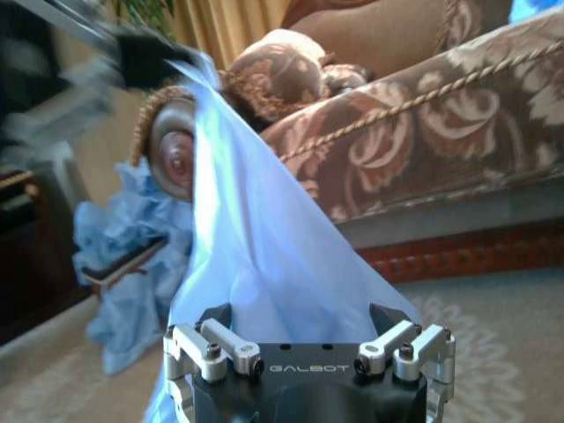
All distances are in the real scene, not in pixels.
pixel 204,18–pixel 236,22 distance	29 centimetres
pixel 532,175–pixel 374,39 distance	98 centimetres
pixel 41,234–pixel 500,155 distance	217 centimetres
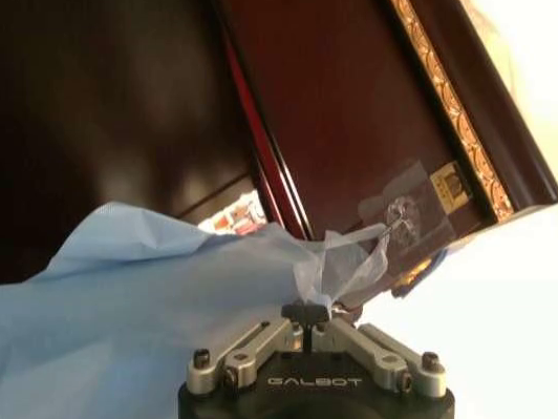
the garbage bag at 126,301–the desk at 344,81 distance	22 centimetres
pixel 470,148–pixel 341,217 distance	11 centimetres
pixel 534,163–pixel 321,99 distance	17 centimetres
